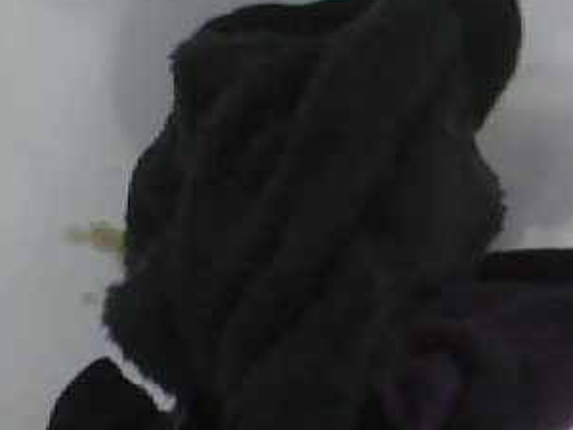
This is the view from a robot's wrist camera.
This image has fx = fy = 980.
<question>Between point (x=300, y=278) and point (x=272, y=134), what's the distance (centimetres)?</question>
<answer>1.9</answer>
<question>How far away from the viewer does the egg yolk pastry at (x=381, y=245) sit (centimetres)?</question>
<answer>not in the image</answer>
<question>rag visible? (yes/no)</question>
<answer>yes</answer>
